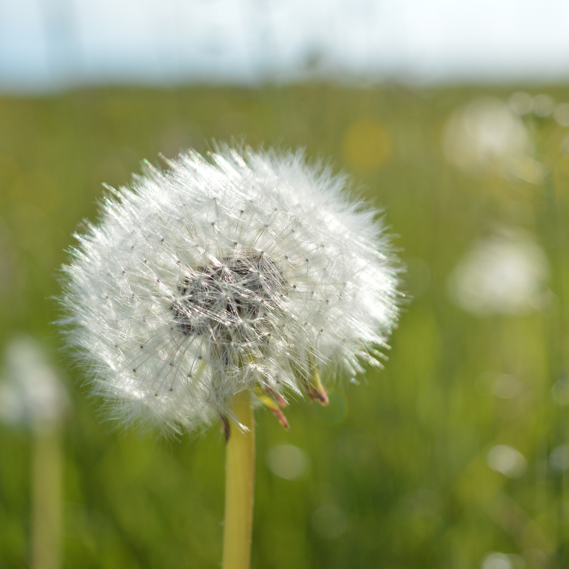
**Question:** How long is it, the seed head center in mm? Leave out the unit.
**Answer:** 16

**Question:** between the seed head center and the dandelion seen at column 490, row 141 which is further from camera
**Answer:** dandelion

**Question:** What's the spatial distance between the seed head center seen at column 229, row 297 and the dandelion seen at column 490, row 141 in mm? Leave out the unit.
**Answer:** 215

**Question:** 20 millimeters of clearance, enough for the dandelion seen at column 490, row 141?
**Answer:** nope

